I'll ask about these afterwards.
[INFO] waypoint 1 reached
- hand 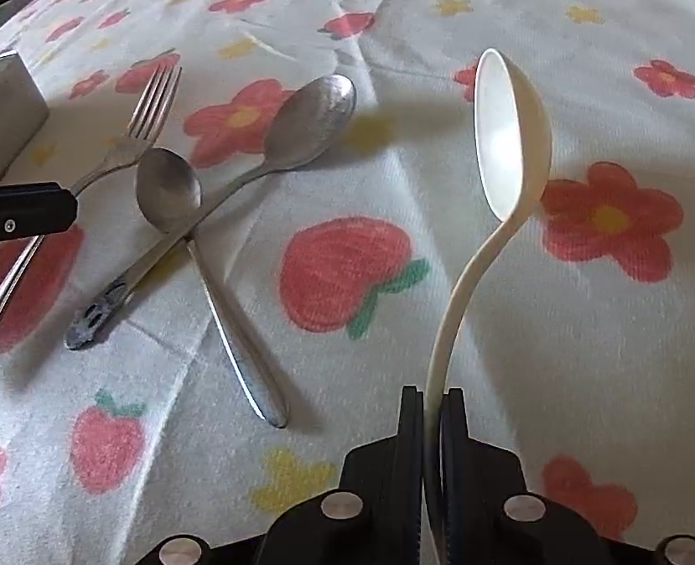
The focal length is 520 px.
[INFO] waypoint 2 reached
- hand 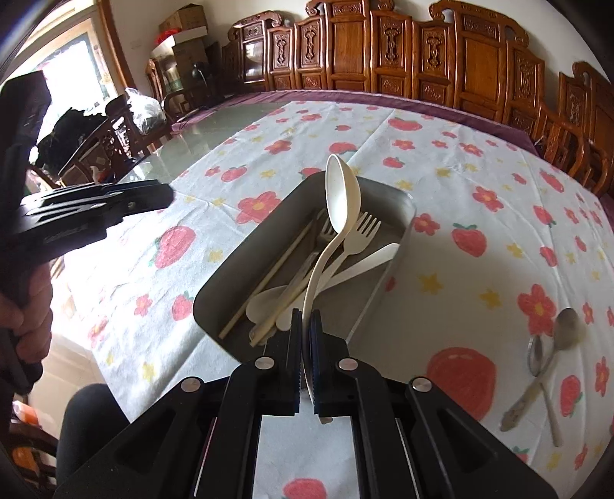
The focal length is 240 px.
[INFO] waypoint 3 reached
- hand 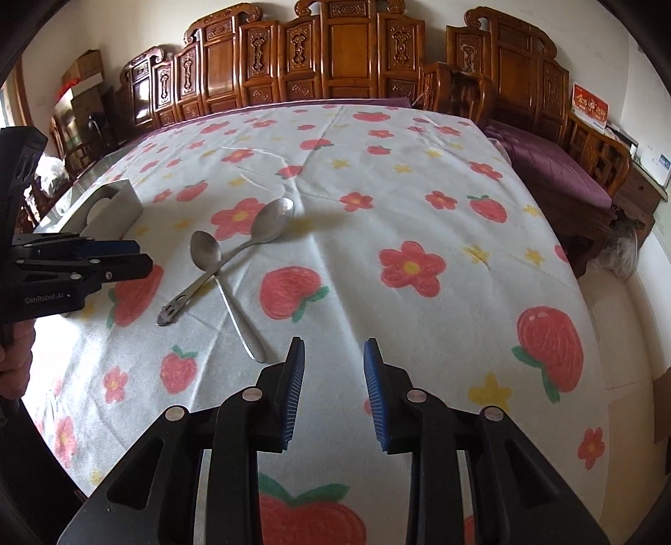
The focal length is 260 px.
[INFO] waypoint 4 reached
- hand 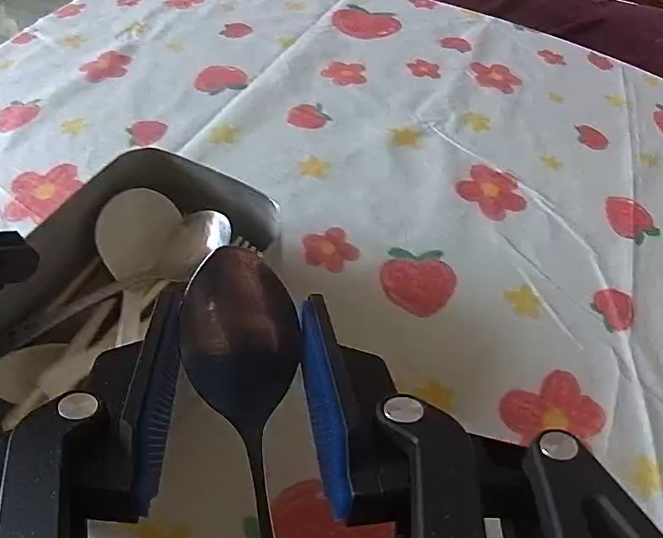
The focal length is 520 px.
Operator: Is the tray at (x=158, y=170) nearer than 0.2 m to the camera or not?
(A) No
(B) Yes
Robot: A
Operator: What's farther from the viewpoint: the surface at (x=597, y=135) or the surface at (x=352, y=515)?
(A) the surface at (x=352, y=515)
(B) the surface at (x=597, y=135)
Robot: B
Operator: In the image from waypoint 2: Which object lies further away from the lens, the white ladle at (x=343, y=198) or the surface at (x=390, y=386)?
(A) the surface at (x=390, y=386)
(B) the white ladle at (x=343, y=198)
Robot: B
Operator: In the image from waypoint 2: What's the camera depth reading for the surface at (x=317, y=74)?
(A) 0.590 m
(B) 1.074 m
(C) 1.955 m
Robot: B
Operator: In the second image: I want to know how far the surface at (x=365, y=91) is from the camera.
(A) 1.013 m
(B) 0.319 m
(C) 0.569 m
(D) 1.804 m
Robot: A
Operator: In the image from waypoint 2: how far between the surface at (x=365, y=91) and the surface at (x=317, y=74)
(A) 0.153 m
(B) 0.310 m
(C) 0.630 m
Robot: B
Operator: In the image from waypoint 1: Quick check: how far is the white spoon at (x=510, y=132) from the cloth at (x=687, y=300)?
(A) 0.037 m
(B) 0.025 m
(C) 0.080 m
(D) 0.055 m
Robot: C
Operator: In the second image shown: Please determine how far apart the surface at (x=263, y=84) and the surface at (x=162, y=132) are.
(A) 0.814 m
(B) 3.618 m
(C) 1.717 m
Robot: A
